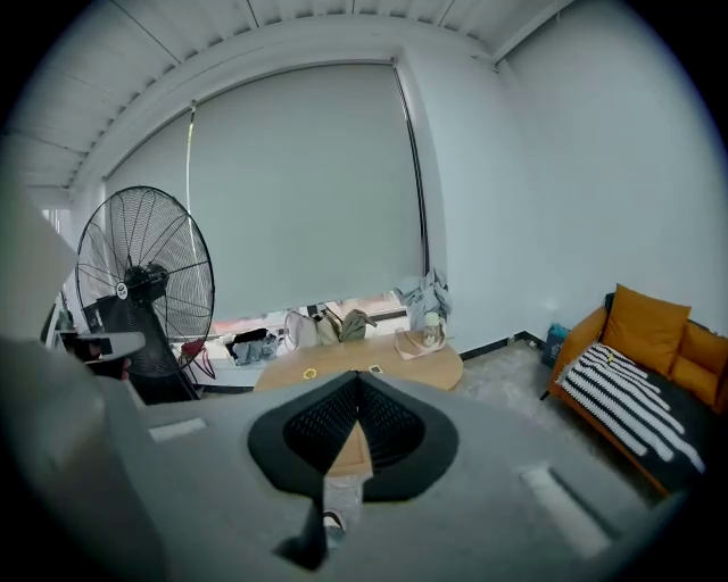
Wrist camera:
Depth order question: does the table near 427,360 come after point 251,371 going away from the camera? Answer: No
camera to point 436,185 longer than camera to point 489,309? Answer: No
Which is nearer in depth, point 447,332 or point 315,421? Answer in a sentence. Answer: I'd say point 315,421.
From where this photo was taken, how far away is point 453,300? Round it. Tell me briefly. Answer: Approximately 1.06 meters.
What's the z-distance of point 338,277 from the camera? Round it. Tell me briefly. Answer: Somewhere near 1.19 meters.
Distance, point 436,185 to the table near 427,360? Round it. Tell me briefly. Answer: Looks like 1.01 meters.
